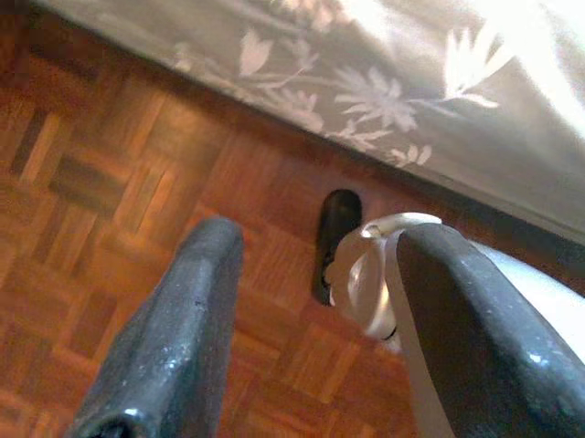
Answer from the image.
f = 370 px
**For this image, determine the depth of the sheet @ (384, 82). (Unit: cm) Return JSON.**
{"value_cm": 25.6}

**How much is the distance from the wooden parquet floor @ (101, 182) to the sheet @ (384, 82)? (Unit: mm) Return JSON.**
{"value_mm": 583}

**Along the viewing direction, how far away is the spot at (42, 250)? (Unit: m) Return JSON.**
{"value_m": 0.682}

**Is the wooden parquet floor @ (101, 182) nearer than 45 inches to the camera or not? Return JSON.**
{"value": true}

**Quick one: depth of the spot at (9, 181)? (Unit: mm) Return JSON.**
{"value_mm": 670}

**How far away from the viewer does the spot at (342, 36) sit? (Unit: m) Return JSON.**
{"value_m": 0.232}

